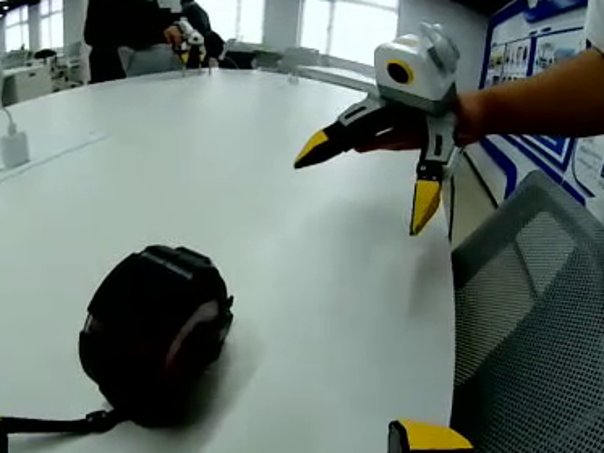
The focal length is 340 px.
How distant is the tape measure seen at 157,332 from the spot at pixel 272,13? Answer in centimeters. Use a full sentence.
A string stretched from the spot at pixel 272,13 to the tape measure seen at 157,332 would measure 612.8 cm.
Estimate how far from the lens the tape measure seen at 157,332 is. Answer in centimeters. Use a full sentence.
From the lens, the tape measure seen at 157,332 is about 12.7 cm away.
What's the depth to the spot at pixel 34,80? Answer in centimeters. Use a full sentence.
The spot at pixel 34,80 appears at a camera distance of 227.6 cm.
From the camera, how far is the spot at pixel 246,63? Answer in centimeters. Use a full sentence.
The distance from the camera to the spot at pixel 246,63 is 203.8 cm.
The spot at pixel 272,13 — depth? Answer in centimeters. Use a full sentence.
The distance from the camera to the spot at pixel 272,13 is 503.2 cm.
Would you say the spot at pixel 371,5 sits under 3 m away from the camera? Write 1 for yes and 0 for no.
0
